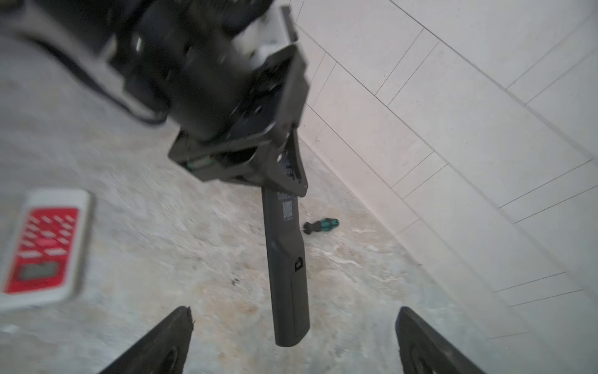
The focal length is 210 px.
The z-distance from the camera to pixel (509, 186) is 403 mm.
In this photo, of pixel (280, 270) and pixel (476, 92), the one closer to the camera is pixel (280, 270).
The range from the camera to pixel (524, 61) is 343 mm.
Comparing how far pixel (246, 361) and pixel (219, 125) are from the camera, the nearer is pixel (219, 125).
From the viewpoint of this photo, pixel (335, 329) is 342 mm away.
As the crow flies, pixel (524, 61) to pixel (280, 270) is 502 mm.
